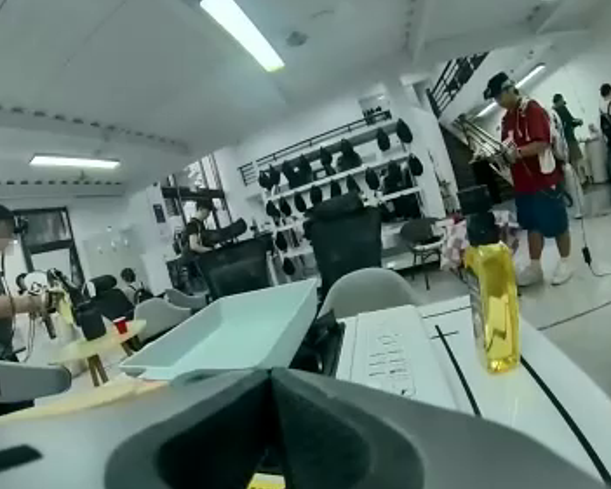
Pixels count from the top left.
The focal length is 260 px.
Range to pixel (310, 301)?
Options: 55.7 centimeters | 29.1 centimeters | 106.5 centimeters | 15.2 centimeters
29.1 centimeters
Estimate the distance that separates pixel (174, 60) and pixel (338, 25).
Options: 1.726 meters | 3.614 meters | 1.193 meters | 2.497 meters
1.726 meters
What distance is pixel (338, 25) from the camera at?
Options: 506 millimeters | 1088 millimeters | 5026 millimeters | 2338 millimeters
2338 millimeters
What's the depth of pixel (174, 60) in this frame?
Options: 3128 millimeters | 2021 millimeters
2021 millimeters
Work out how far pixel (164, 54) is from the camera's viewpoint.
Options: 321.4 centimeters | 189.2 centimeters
189.2 centimeters
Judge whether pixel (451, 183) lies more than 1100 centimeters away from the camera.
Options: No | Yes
No
